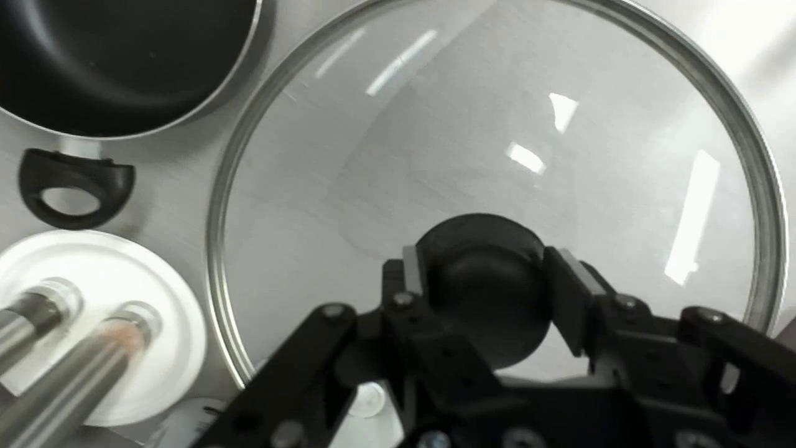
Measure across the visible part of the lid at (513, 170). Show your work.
Physical span ~ 24.2 cm
Edge pixels: (211, 203), (765, 144)
Apparent span = sqrt((765 - 211)**2 + (203 - 144)**2) = 557 px
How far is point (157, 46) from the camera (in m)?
0.414
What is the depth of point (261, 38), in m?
0.379
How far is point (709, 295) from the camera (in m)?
0.503
